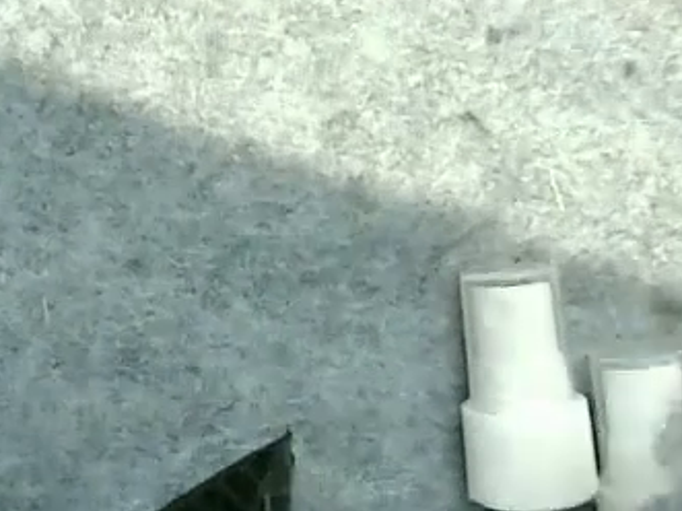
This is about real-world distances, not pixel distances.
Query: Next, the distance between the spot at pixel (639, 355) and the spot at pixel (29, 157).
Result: 11.6cm
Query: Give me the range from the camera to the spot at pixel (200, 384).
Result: 17.0cm
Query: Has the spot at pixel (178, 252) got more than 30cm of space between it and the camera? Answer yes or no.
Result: no
